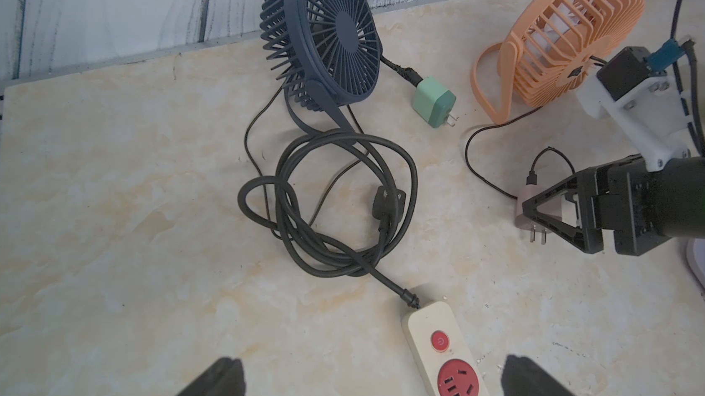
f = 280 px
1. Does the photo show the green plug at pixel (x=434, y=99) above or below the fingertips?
above
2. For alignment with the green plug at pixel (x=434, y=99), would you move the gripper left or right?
right
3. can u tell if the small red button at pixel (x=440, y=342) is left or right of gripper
right
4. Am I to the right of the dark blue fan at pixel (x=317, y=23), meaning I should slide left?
yes
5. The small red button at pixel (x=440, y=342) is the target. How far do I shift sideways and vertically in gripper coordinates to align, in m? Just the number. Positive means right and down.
(0.068, 0.127)
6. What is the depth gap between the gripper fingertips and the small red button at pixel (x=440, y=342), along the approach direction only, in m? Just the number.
0.109
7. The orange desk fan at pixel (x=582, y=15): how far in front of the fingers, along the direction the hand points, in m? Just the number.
0.259
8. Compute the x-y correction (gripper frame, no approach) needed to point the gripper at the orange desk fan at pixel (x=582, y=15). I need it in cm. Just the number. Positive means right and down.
(21.2, -11.9)
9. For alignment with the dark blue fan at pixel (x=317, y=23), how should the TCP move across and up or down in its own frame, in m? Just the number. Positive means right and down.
(-0.043, -0.111)
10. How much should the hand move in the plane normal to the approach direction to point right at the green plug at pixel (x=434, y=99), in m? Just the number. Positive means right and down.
(0.084, -0.043)
